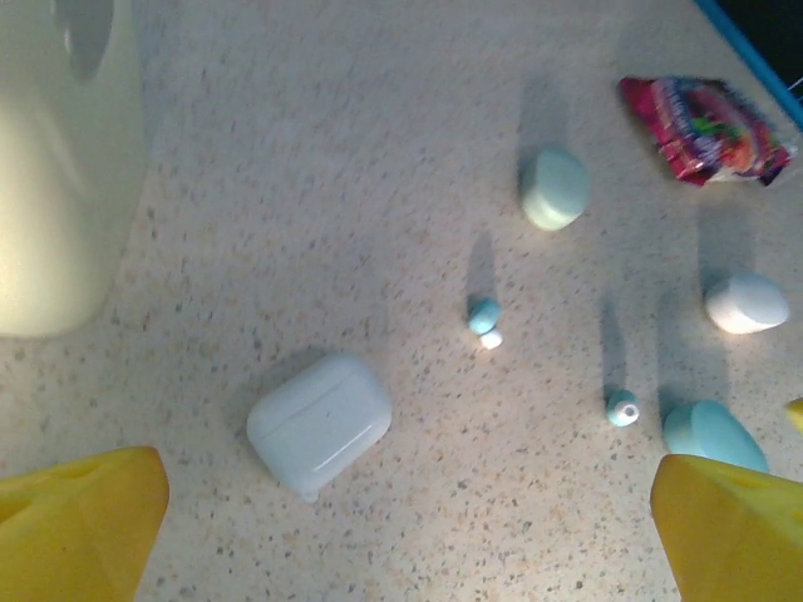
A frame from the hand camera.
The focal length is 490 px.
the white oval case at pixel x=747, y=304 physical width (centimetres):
5.8
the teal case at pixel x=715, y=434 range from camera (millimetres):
270
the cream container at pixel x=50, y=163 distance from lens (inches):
5.2
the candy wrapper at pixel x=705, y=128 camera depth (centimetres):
39.1
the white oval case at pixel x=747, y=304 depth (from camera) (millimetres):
334
